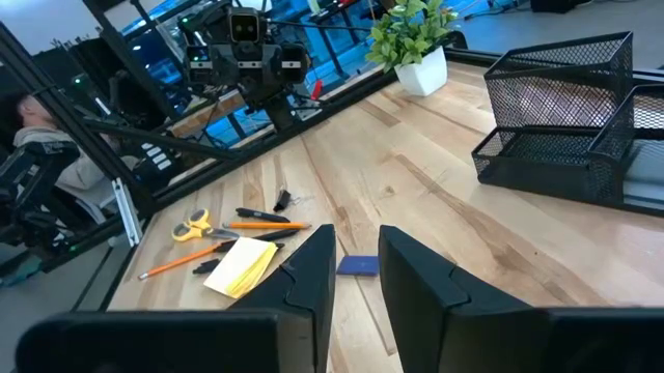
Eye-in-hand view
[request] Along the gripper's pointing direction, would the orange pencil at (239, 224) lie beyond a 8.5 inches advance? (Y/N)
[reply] Y
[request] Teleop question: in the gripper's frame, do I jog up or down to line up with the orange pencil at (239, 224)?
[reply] down
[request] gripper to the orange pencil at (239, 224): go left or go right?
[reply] left
